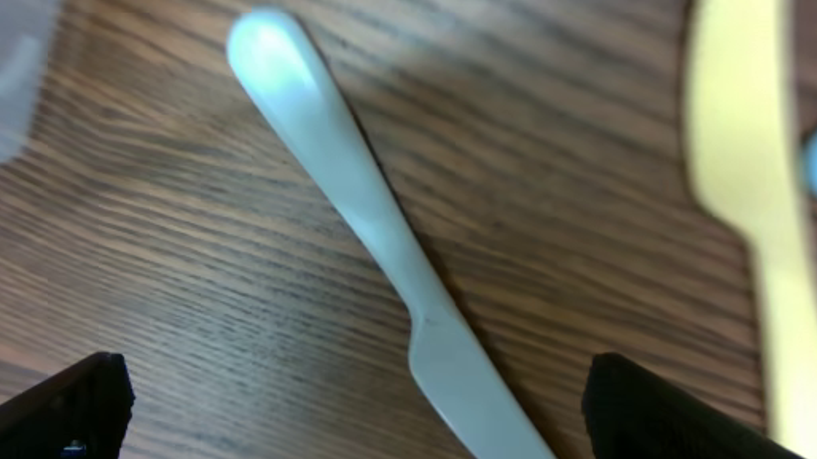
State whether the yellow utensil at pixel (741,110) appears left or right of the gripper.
right
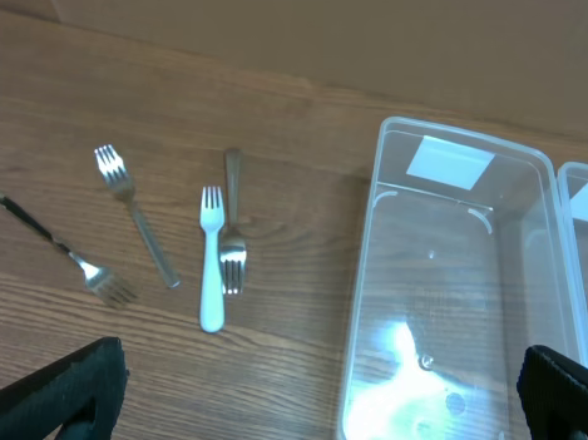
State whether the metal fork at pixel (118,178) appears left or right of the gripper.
left
